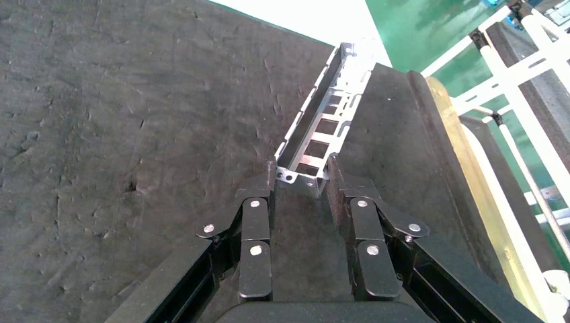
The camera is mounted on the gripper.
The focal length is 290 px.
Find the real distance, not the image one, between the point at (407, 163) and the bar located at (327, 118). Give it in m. 0.121 metres.
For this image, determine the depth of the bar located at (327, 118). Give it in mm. 191 millimetres.
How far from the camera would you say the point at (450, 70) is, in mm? 1547 millimetres.
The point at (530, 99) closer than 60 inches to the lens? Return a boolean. True
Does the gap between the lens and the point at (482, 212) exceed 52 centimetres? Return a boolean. False
